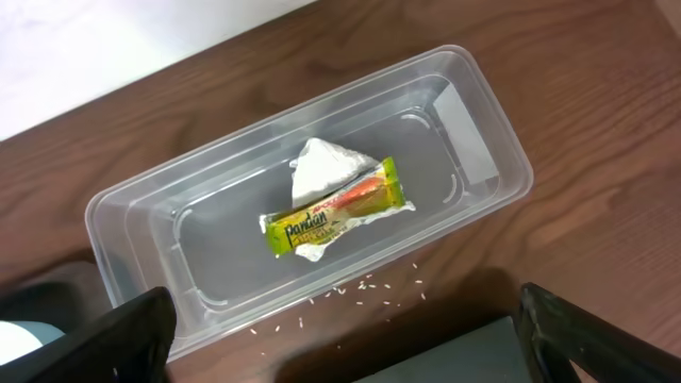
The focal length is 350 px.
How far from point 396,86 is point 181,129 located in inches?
8.99

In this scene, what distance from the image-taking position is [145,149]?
0.36m

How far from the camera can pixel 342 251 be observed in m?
0.35

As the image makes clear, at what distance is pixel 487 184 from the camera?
1.156ft

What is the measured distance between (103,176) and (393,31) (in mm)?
348

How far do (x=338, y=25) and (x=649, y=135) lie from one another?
0.36 meters

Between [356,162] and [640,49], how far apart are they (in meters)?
0.35

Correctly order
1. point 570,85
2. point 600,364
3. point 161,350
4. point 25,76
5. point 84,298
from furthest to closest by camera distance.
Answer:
1. point 570,85
2. point 84,298
3. point 25,76
4. point 161,350
5. point 600,364

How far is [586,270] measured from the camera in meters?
0.35

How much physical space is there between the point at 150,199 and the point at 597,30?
1.674 feet

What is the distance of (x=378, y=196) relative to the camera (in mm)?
317

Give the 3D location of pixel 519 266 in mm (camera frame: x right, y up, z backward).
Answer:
(186, -78, -350)

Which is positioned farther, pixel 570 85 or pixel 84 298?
pixel 570 85

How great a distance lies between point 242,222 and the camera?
1.150 feet

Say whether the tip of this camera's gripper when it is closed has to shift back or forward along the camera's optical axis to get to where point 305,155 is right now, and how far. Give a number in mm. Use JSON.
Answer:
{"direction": "forward", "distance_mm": 215}

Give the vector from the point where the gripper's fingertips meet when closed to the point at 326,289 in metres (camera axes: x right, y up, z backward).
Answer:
(-0.011, -0.065, -0.249)

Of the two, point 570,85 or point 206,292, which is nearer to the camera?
point 206,292

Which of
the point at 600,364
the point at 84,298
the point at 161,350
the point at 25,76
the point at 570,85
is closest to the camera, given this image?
the point at 600,364

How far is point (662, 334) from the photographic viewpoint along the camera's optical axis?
0.34 m

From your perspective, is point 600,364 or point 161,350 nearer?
point 600,364

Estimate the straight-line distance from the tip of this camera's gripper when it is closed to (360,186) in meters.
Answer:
0.22

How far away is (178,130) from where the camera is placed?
1.201ft

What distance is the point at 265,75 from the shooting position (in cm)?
37.5

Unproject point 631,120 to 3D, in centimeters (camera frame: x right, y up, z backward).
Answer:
(32.0, 7.5, -37.2)

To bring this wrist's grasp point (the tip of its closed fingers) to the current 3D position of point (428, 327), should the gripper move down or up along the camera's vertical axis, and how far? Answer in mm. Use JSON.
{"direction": "down", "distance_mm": 101}

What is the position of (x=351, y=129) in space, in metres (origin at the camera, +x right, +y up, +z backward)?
(0.015, 0.064, -0.364)

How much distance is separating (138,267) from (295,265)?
0.14 m
